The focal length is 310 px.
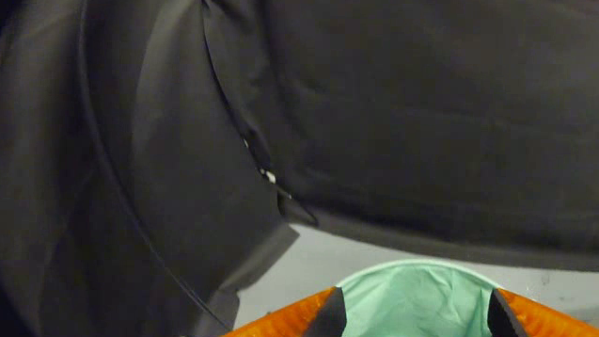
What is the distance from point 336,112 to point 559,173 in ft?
2.113

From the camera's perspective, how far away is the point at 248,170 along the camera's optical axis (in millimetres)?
887

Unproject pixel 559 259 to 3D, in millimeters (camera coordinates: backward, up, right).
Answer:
(-748, -408, 916)

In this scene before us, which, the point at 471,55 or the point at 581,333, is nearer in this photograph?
the point at 581,333

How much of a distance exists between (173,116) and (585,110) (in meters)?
1.007

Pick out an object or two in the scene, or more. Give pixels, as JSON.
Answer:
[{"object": "pale green laundry hamper", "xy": [420, 293]}]

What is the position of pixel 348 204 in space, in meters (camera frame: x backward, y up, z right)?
(-0.925, -0.128, 0.150)

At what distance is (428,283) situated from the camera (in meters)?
0.489

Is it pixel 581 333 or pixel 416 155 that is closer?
pixel 581 333

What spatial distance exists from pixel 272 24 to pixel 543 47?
25.85 inches

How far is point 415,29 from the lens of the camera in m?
0.555

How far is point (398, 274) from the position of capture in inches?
19.12

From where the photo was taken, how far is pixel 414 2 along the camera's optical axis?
520 millimetres

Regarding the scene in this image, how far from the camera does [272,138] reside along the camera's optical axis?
87.9 centimetres

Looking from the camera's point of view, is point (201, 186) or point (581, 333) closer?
point (581, 333)

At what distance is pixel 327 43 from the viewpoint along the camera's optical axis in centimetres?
66.0

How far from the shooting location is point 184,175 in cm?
73.1

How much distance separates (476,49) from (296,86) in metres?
0.451
